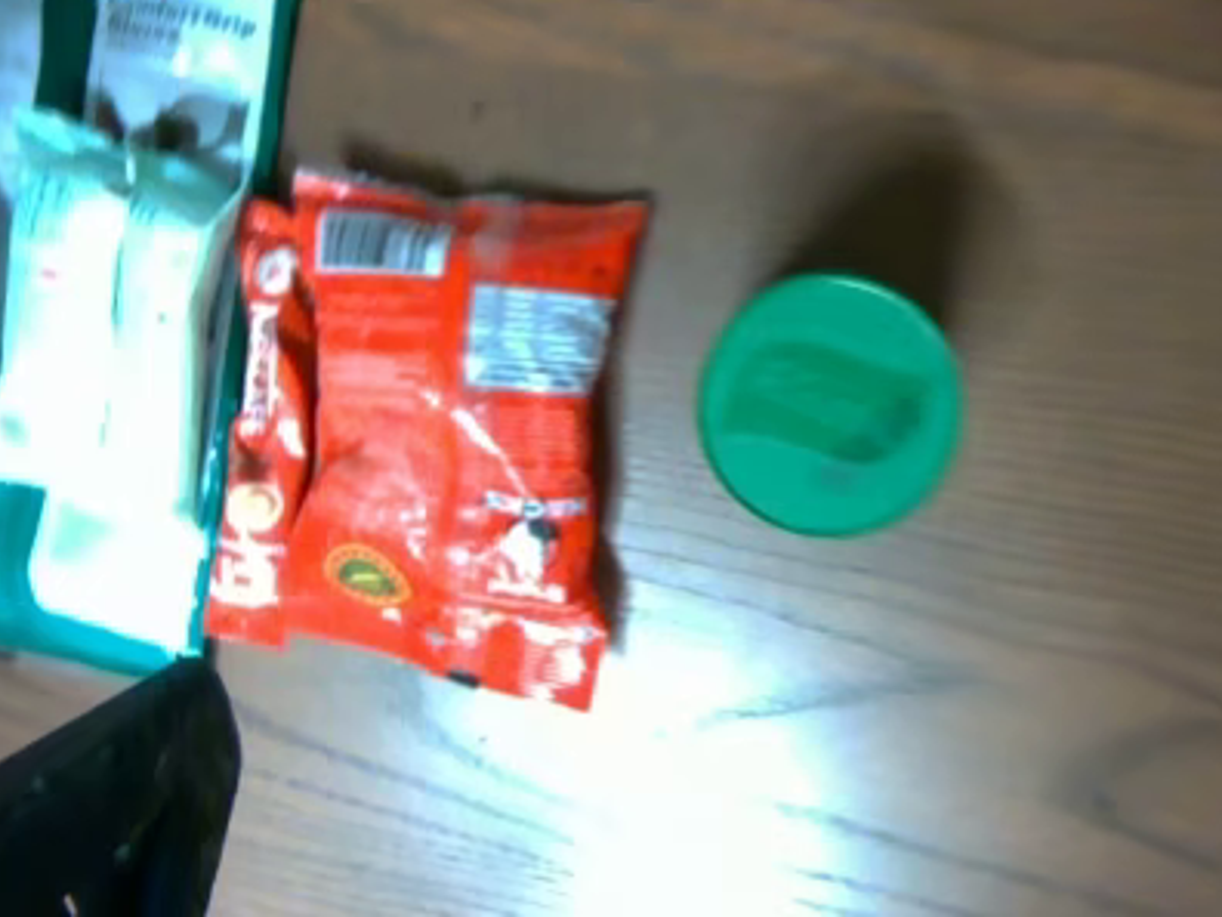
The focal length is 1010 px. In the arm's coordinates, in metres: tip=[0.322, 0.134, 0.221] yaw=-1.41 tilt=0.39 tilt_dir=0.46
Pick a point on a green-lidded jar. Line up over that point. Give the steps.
Green-lidded jar: at (828, 412)
Where the gripper would land: (791, 464)
Error right in the image: about 0.008 m
Error up in the image: about 0.013 m
Image right, in the arm's axes = (cos(yaw), sin(yaw)) = (cos(-1.41), sin(-1.41)) = (0.160, -0.987)
Image up, in the arm's axes = (-sin(yaw), cos(yaw)) = (0.987, 0.160)
Move = error right * image right + error up * image up = 0.008 * (0.160, -0.987) + 0.013 * (0.987, 0.160) = (0.014, -0.006) m
Goal = tip + move = (0.322, 0.134) + (0.014, -0.006) = (0.336, 0.128) m
Length of the move = sqrt(0.014^2 + (-0.006)^2) = 0.015 m
Lined up before the move (within 0.02 m)? 0.015 < 0.02, so yes
